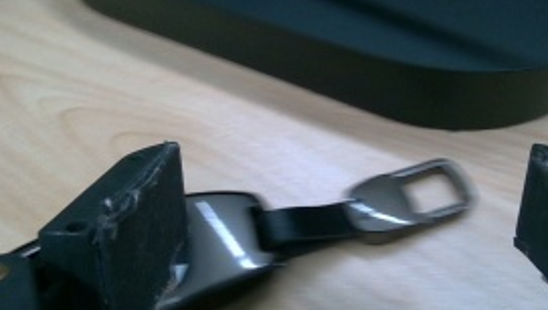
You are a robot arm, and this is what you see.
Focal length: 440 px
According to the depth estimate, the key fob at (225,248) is 0.126m from the camera.
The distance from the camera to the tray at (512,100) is 0.145m.
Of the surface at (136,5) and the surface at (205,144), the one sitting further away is the surface at (136,5).
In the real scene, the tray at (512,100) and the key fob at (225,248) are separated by 0.108m, point to point.
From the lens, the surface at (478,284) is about 0.125m away.
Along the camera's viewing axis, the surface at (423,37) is 0.192m out.
